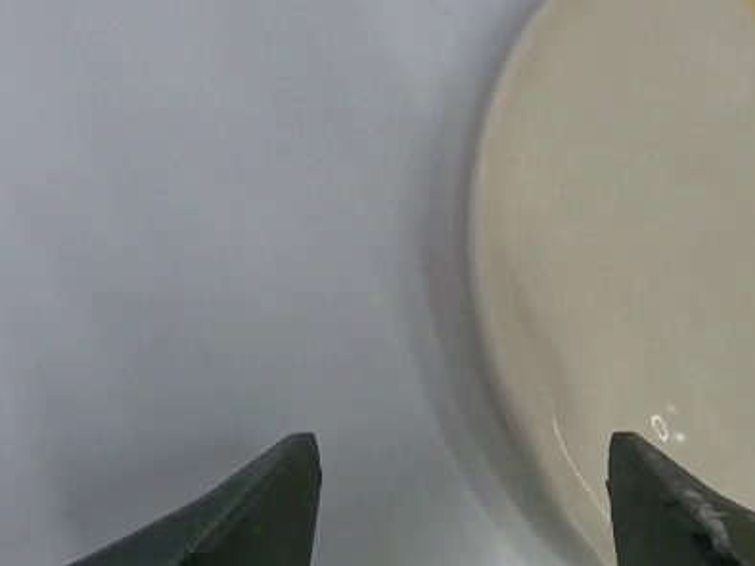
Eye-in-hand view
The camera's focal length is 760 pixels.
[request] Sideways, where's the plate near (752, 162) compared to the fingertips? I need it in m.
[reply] Right: 0.084m.
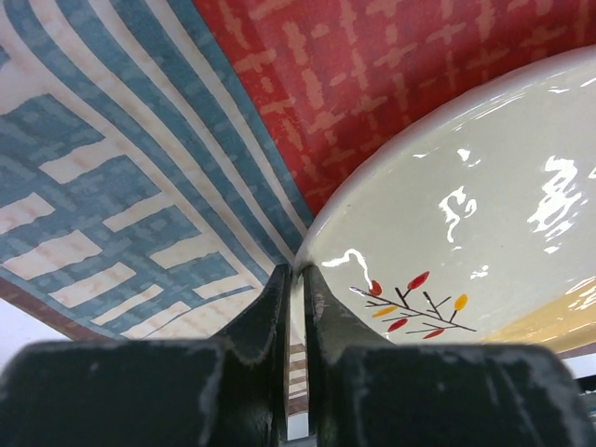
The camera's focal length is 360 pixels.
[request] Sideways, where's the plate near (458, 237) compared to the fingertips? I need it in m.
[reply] Right: 0.066m.
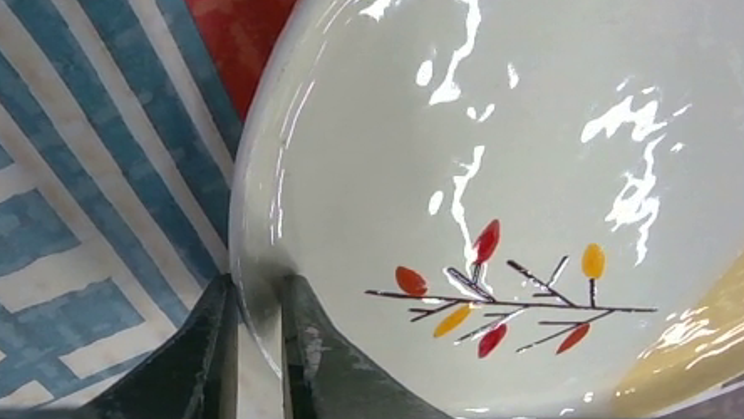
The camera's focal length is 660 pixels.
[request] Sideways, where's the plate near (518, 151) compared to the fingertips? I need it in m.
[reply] Right: 0.055m.
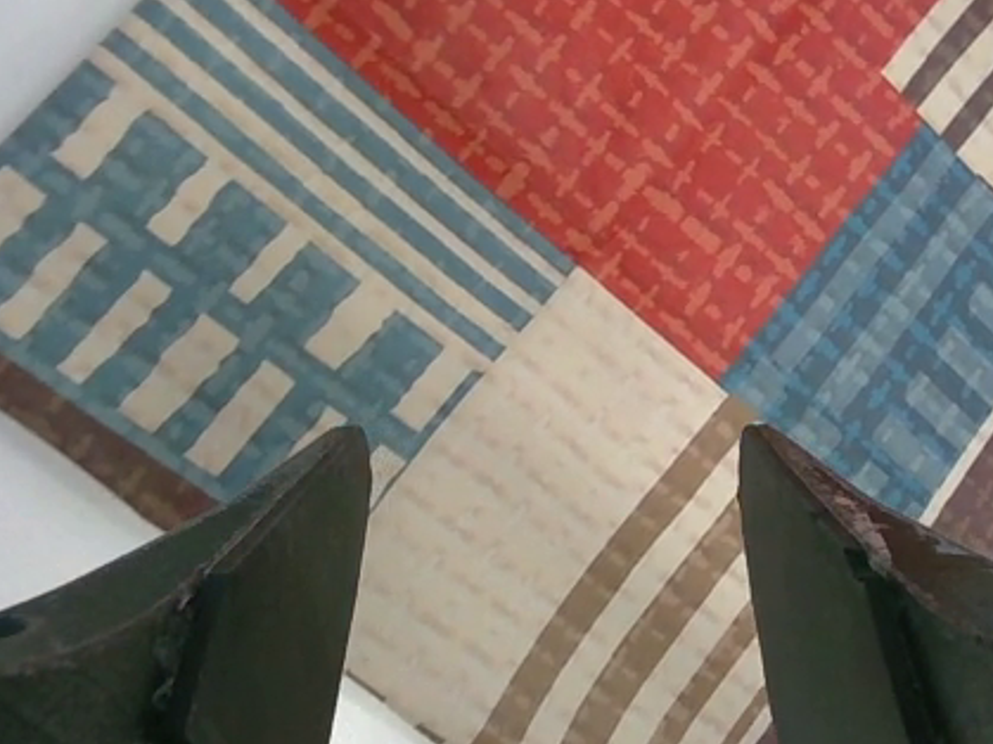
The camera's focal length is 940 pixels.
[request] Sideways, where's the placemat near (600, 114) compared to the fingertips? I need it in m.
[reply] Right: 0.020m.
